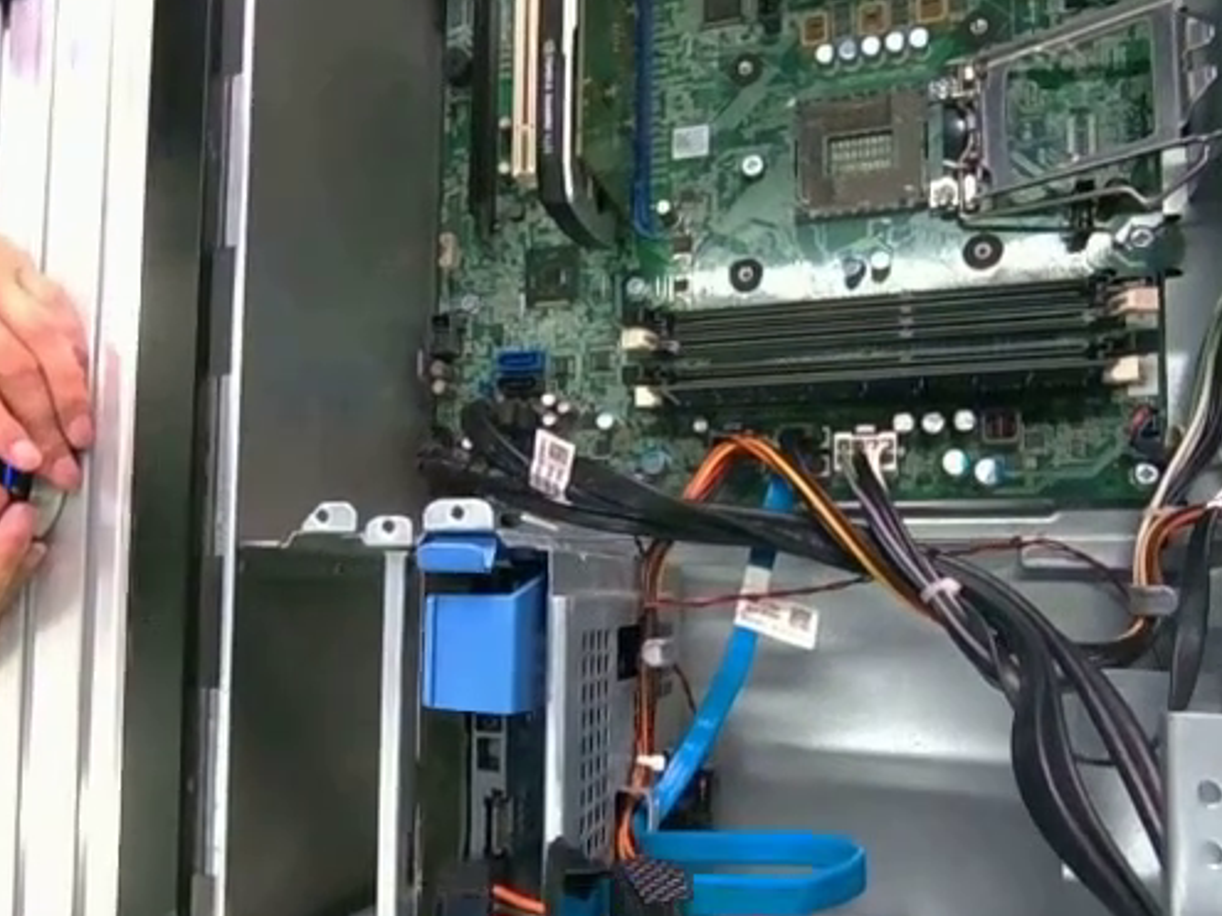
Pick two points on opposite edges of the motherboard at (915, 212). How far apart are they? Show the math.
True size ≈ 24.6 cm
Edge pixels: (443, 212), (1171, 212)
Apparent size = 1171 − 443 = 728 px
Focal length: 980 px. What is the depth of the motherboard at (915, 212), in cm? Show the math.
Distance from the camera = focal length × true size / apparent size = 980 × 24.6 / 728 = 33.1 cm
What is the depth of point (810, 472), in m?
0.285
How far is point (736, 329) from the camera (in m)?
0.336
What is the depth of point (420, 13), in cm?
37.5
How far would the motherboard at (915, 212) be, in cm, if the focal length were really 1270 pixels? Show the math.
Distance from the camera = focal length × true size / apparent size = 1270 × 24.6 / 728 = 42.9 cm
